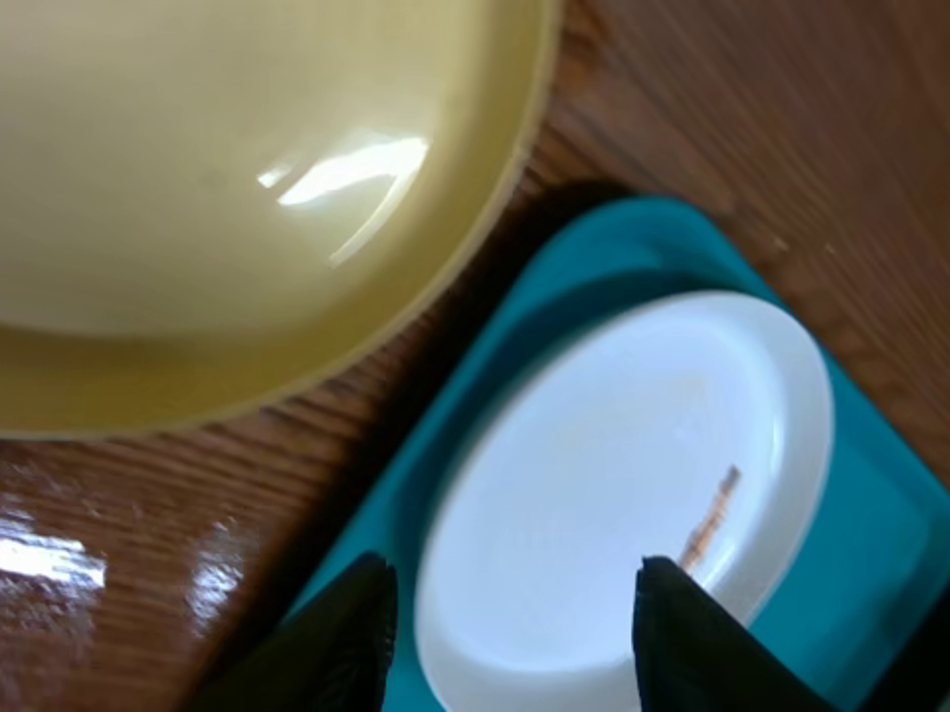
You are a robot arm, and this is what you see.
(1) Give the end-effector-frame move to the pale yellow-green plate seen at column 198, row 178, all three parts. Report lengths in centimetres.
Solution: left: 7.1, up: 4.5, forward: 7.7
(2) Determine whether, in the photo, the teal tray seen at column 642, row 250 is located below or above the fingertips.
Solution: above
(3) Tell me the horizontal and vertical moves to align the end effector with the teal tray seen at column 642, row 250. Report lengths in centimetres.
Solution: right: 4.2, up: 1.1
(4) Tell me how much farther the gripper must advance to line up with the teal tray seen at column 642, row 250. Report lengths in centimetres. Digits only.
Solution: 13.4
